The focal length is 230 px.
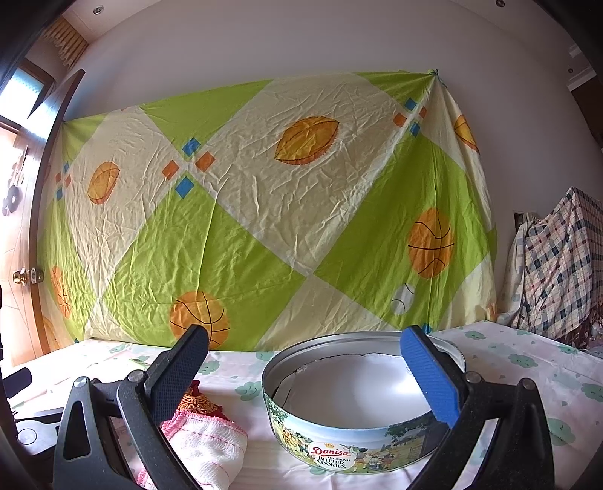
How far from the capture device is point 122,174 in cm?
43.6

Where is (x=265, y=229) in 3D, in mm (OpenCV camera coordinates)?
(-78, -60, 456)

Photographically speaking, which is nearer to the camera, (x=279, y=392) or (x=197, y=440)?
(x=197, y=440)

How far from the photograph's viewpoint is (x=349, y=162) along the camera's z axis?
1.532 ft

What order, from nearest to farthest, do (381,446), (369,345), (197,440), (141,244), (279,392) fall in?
(381,446) → (197,440) → (279,392) → (369,345) → (141,244)

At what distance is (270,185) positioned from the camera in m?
0.46

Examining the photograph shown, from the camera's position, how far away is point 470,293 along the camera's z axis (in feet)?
1.56

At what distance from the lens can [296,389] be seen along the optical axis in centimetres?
31.5

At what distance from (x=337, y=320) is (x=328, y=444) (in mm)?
352

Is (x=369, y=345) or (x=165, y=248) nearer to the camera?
(x=369, y=345)

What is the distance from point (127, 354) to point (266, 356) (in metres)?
0.36

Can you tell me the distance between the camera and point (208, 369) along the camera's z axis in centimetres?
39.7

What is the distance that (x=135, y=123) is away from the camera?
1.428 feet

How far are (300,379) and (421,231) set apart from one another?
405mm

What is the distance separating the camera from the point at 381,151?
472mm

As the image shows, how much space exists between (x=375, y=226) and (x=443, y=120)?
398mm

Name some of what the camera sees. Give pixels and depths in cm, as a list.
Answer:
- tin (362, 407): 25.3 cm
- cloth (204, 445): 16.3 cm

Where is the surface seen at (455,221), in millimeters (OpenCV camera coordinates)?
(374, -95, 482)
